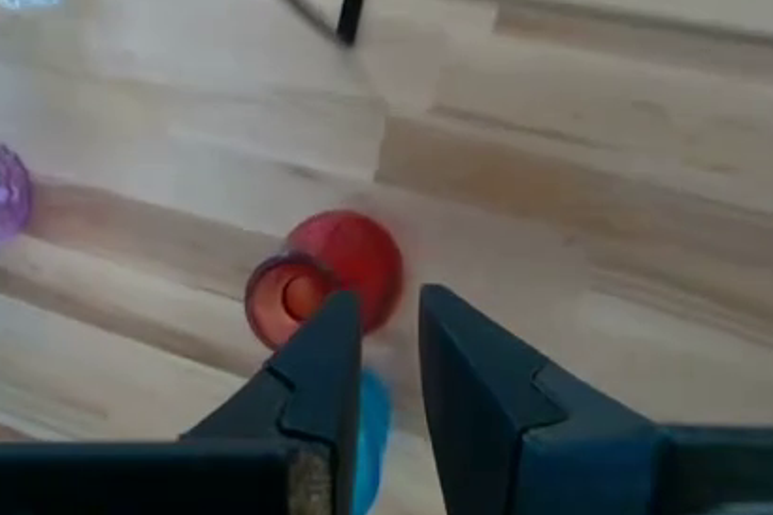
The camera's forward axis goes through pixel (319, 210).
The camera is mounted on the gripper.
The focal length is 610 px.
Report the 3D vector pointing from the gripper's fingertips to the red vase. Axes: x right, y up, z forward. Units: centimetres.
(-0.3, -0.2, 18.8)
